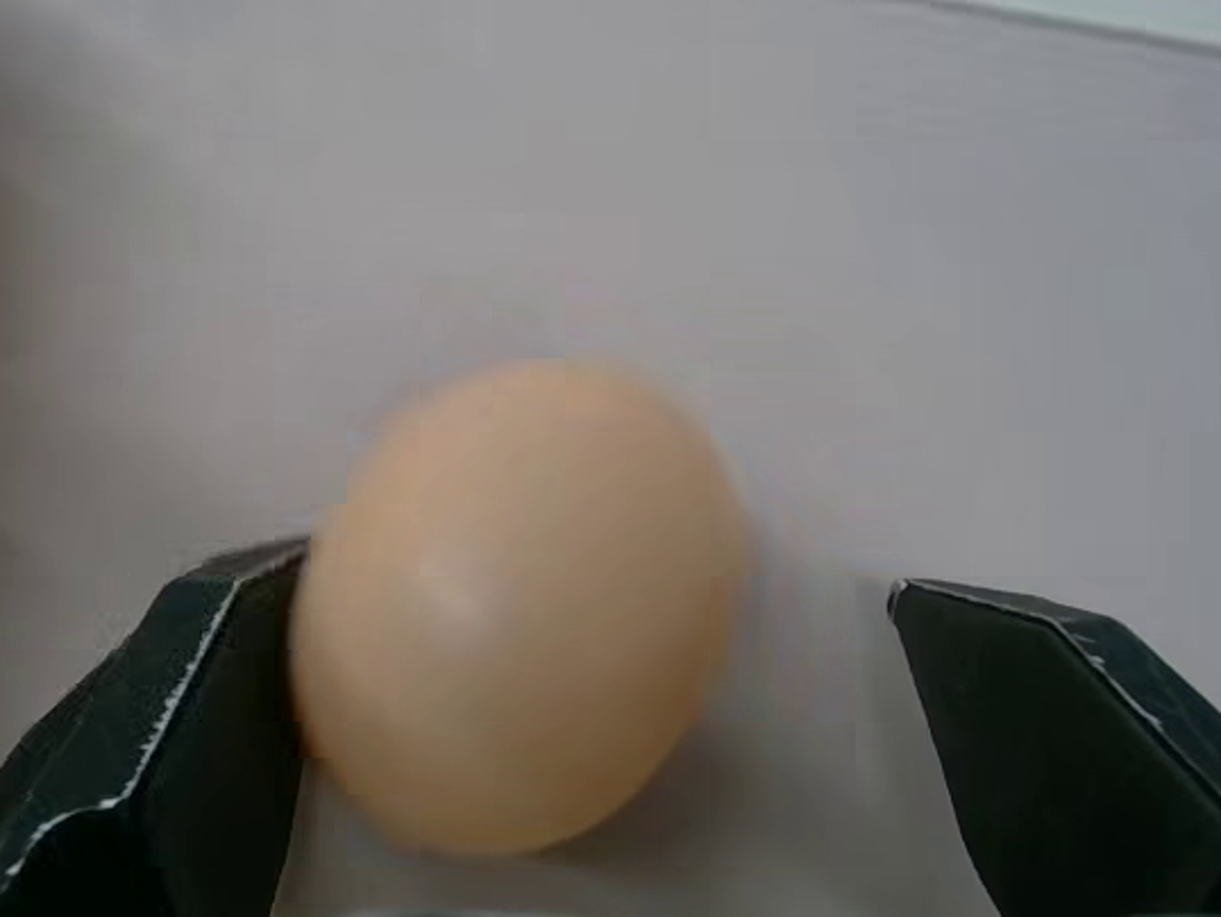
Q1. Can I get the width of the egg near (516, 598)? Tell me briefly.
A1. The estimated width of the egg near (516, 598) is 3.8 cm.

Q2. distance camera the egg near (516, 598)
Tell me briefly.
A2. Measured from the camera, the egg near (516, 598) is 7.4 cm away.

